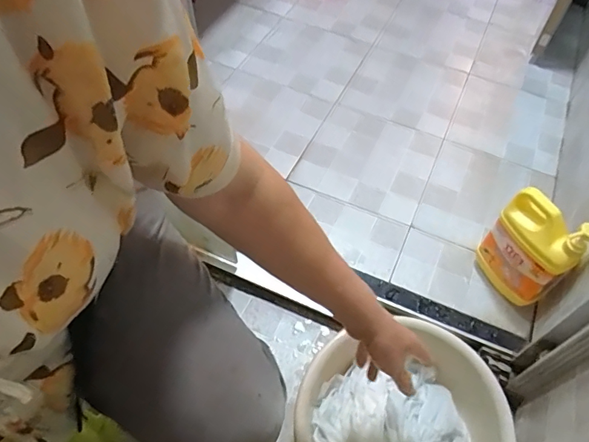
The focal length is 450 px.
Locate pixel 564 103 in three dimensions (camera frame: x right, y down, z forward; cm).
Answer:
(76.5, -33.4, 121.6)

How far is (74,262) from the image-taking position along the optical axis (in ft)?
0.965

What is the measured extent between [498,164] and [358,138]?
34.4 cm

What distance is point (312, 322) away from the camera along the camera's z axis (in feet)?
2.839

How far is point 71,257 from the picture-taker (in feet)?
0.953

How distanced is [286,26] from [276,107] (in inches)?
14.39

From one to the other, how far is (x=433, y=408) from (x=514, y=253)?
0.306m

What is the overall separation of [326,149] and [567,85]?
2.534ft

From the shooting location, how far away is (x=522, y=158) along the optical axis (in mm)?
1088

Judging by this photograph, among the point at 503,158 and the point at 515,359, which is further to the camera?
the point at 503,158

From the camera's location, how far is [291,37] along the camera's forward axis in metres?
1.374

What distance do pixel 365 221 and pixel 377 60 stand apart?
2.201 feet

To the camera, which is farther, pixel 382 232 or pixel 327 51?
pixel 327 51

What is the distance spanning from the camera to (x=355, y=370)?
0.757 m

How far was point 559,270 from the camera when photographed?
71.4cm

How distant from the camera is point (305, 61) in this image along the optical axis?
1297 millimetres

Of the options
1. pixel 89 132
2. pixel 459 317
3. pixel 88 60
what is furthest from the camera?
pixel 459 317

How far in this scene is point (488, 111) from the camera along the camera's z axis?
120.3 centimetres

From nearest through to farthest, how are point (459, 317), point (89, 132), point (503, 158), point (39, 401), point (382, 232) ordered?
point (89, 132) → point (39, 401) → point (459, 317) → point (382, 232) → point (503, 158)

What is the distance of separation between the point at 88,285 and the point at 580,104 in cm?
132.1

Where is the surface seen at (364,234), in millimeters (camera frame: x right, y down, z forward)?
(149, 28, 942)

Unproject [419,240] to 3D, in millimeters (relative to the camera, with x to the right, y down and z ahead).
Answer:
(267, 42, 939)

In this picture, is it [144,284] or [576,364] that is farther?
[576,364]
